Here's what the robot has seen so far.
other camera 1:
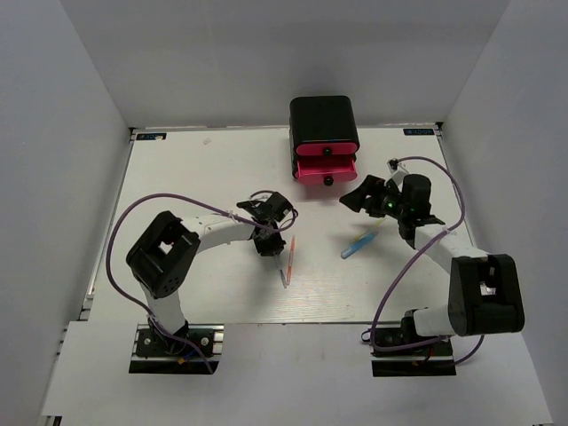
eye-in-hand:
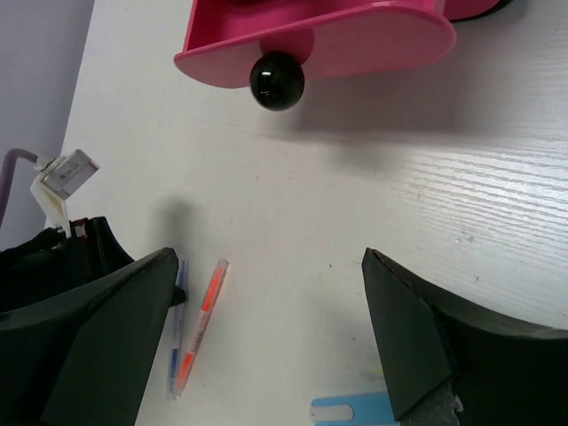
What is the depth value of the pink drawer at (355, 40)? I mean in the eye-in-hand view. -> It's about 161 millimeters away.
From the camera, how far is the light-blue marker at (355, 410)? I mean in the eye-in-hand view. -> Approximately 226 millimeters.
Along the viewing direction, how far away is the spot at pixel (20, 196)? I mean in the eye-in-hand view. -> Roughly 707 millimeters from the viewpoint.
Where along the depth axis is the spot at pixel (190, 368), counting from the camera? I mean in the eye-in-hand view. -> Maybe 356 millimeters.
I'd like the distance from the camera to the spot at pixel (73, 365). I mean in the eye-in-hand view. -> Estimated at 76 millimeters.
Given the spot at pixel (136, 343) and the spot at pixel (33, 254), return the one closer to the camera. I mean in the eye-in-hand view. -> Looks like the spot at pixel (136, 343).
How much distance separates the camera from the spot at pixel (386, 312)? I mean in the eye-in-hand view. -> Its depth is about 119 millimeters.
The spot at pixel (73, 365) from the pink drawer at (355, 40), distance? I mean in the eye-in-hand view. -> 164 millimeters
